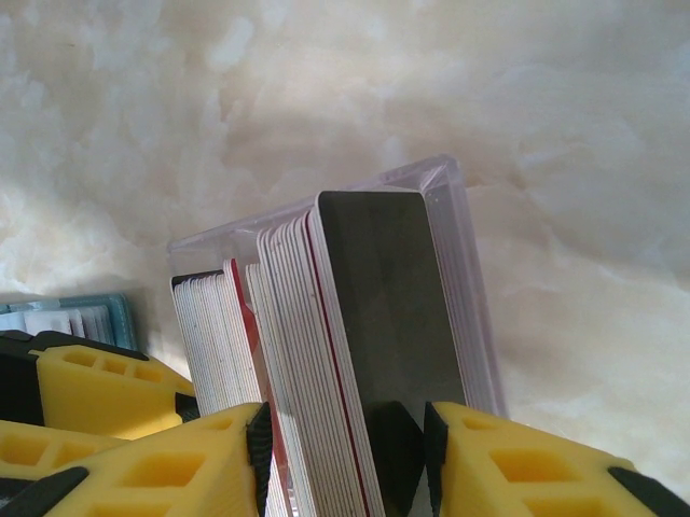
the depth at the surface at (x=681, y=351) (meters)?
0.124
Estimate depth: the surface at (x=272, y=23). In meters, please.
0.166
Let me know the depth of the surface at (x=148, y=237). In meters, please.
0.205
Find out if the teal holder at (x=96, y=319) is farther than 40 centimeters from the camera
no
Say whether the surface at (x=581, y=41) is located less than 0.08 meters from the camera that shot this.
no
